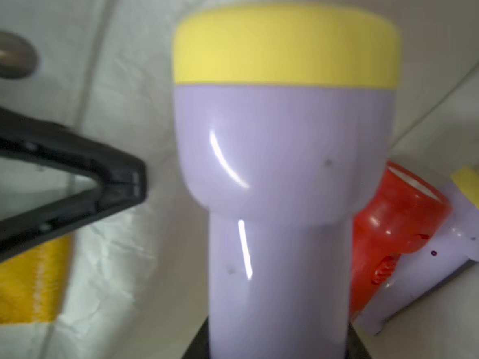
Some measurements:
Am I, at my fingertips, closer than 0.06 m to the metal snap? Write 1 for yes and 0 for no.
Answer: 0
Am I, at my fingertips, closer than 0.2 m to the red flashlight? Write 1 for yes and 0 for no.
Answer: 1
